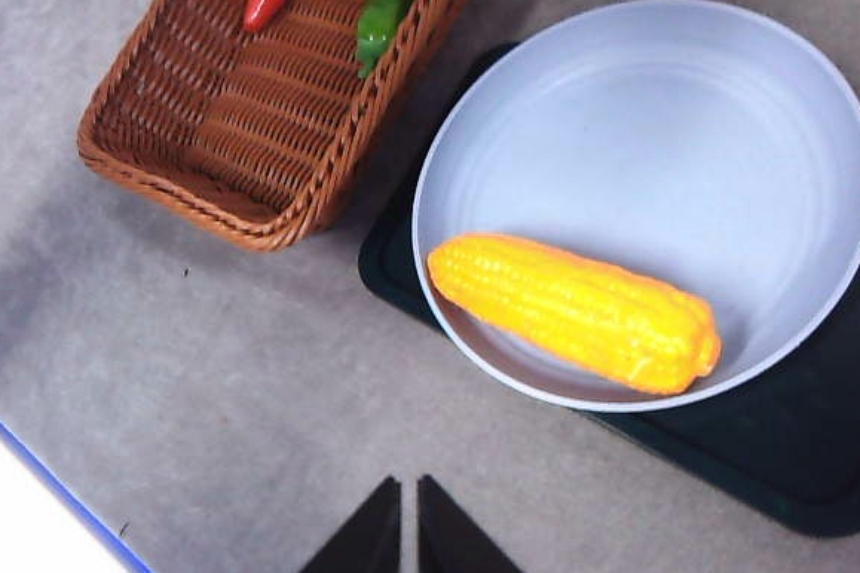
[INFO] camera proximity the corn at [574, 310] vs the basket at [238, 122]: corn
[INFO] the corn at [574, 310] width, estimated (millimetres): 45
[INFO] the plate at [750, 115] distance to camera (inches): 12
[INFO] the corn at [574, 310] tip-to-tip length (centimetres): 14
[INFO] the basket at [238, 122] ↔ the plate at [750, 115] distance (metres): 0.30
